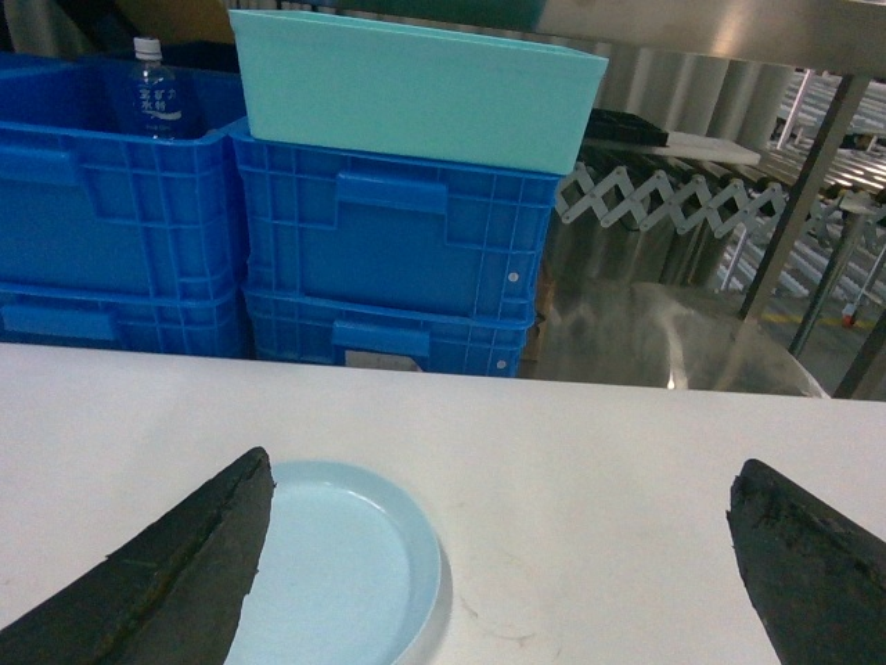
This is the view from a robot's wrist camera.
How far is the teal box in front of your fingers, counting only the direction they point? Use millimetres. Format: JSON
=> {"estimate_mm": 439}
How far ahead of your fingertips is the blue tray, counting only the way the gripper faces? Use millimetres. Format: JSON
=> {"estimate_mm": 165}
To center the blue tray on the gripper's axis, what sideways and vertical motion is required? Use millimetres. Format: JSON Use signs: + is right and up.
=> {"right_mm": -82, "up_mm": -241}
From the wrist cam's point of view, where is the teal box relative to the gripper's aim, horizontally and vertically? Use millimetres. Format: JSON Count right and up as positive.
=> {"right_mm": -47, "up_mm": 21}
